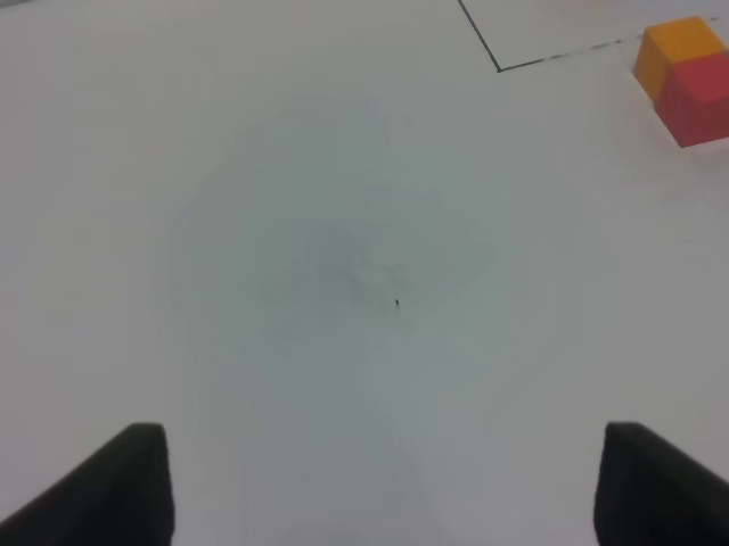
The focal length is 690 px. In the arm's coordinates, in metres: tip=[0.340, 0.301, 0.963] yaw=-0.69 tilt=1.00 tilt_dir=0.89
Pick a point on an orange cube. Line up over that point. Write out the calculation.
Orange cube: at (678, 51)
Where the gripper would land: below the image
Gap right in the image ≈ 0.205 m
Gap up in the image ≈ 0.348 m
Image right, in the arm's axes = (cos(yaw), sin(yaw)) = (cos(-0.69), sin(-0.69)) = (0.771, -0.637)
Image up, in the arm's axes = (-sin(yaw), cos(yaw)) = (0.637, 0.771)
Move = gap right · image right + gap up · image up = 0.205 · (0.771, -0.637) + 0.348 · (0.637, 0.771) = (0.380, 0.138) m
New position = tip + move = (0.340, 0.301) + (0.380, 0.138) = (0.720, 0.439) m
Distance to move = √(0.380² + 0.138²) = 0.404 m
Lined up to begin with (within 0.02 m)? 0.404 ≥ 0.02, so no
